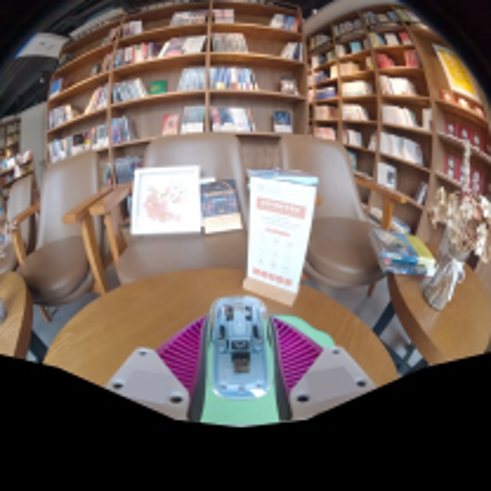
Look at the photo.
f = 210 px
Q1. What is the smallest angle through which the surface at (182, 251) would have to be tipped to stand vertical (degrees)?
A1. 89

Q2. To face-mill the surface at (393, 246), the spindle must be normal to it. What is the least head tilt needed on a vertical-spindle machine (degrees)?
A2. 2

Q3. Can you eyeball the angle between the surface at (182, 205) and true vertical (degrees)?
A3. 35

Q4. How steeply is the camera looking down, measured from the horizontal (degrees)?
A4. 32

